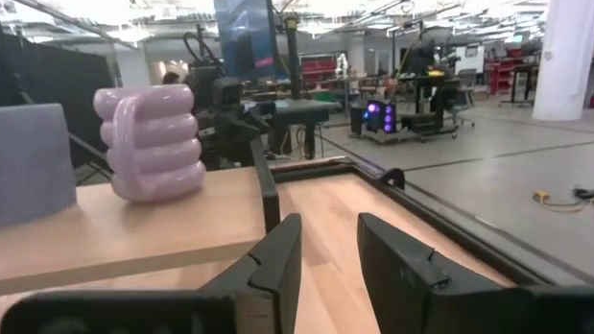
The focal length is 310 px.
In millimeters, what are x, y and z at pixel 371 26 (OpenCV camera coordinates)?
(1244, -2337, 5167)

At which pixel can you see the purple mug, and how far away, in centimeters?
(149,140), 26.1 centimeters

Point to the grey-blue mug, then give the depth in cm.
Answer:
(31, 164), 26.3 cm

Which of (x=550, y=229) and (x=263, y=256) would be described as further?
(x=550, y=229)

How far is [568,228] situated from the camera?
6.649 ft

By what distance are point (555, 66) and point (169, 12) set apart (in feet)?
18.898

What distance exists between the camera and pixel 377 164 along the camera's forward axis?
3704 mm

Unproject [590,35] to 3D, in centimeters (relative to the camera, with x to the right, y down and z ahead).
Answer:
(409.3, -182.6, 429.8)

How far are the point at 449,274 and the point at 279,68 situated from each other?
0.991m

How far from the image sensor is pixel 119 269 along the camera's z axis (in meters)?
0.201

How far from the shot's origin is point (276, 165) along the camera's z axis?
0.891 metres

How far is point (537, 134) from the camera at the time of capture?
4362mm

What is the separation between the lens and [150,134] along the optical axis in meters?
0.260

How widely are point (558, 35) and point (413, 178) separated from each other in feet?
11.410

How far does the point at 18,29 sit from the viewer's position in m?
4.237

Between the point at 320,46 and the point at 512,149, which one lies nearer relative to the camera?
the point at 512,149

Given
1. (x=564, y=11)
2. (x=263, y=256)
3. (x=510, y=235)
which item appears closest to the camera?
(x=263, y=256)

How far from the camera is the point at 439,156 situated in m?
3.783

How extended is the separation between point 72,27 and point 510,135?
643.5cm
